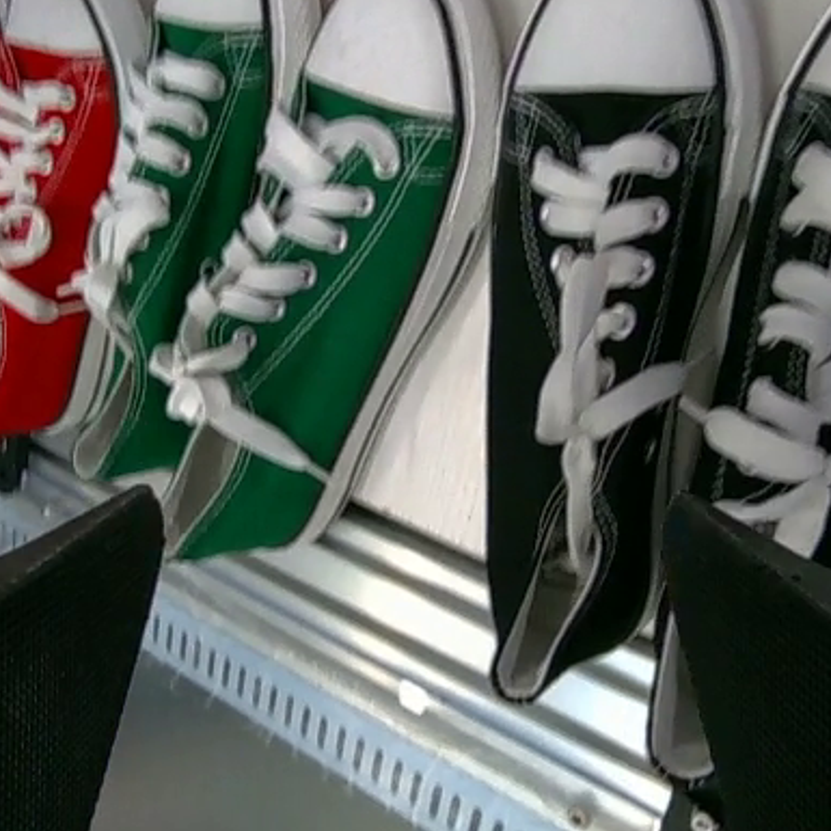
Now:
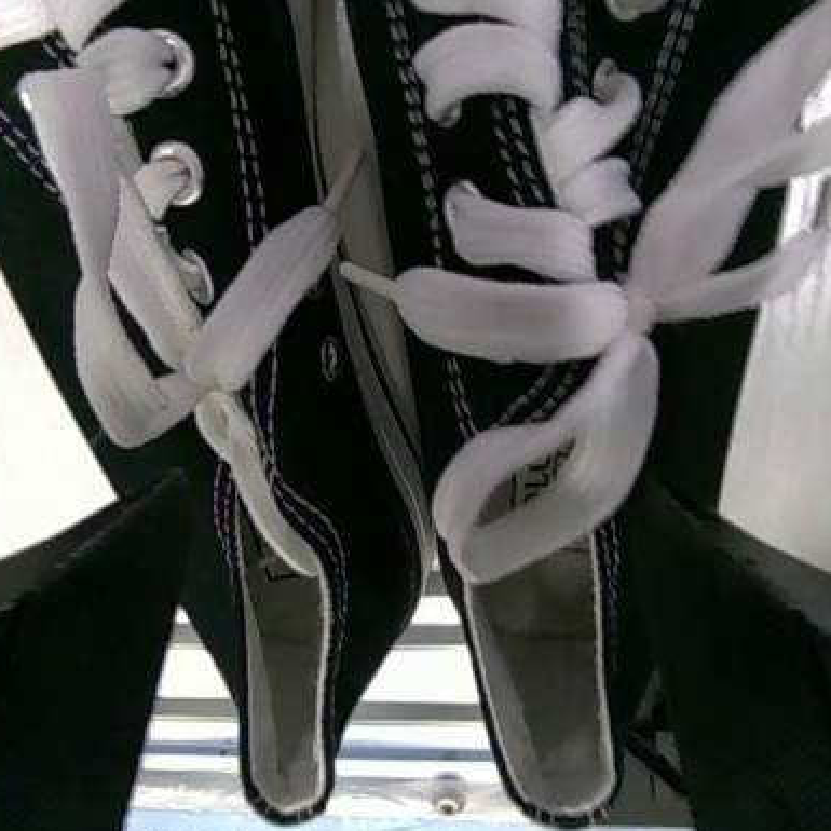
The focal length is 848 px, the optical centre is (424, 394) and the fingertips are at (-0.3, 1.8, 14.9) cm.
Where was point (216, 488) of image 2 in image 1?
[554, 494]
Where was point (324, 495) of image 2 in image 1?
[617, 516]
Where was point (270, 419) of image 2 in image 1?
[608, 462]
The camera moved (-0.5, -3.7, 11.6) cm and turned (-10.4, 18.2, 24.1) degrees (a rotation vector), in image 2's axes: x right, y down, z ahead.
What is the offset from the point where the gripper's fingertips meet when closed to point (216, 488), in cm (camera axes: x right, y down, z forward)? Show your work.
Match in image 1: (554, 494)
Lens distortion: small
Without the rotation = (554, 494) rotated by (10.4, -18.2, -24.1) degrees = (287, 338)
Shift in y = 338 - 488 = -150 px
Pixels from centre = 338 - 394 = -56 px
Depth = (focal length × move down - pixels from centre × move ahead) / shift = (848 × (-3.7) - (-56) × 11.6) / (-150) = (-3137.6 - (-649.6)) / (-150) = -2488 / (-150) = 16.6 cm
Right of the camera = (x - centre x) × depth / focal length = (216 - 424) × 16.6 / 848 = -4.1 cm
Down from the camera = (y - centre y) × depth / focal length = (488 - 394) × 16.6 / 848 = 1.8 cm
Offset = (right, down, depth) - fingertips = (-4.1, 1.8, 16.6) - (-0.3, 1.8, 14.9) = (-3.8, 0.0, 1.7) cm
Would closing now pinch that exact spot? maybe
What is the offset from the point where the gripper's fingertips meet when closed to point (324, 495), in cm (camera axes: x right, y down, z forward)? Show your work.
Match in image 1: (617, 516)
Lens distortion: small
Without the rotation = (617, 516) rotated by (10.4, -18.2, -24.1) degrees = (351, 332)
Shift in y = 332 - 495 = -163 px
Pixels from centre = 332 - 394 = -62 px
Depth = (focal length × move down - pixels from centre × move ahead) / shift = (848 × (-3.7) - (-62) × 11.6) / (-163) = (-3137.6 - (-719.2)) / (-163) = -2418.4 / (-163) = 14.8 cm
Right of the camera = (x - centre x) × depth / focal length = (324 - 424) × 14.8 / 848 = -1.7 cm
Down from the camera = (y - centre y) × depth / focal length = (495 - 394) × 14.8 / 848 = 1.8 cm
Offset = (right, down, depth) - fingertips = (-1.7, 1.8, 14.8) - (-0.3, 1.8, 14.9) = (-1.4, 0.0, -0.1) cm
Would closing now pinch that exact spot? yes
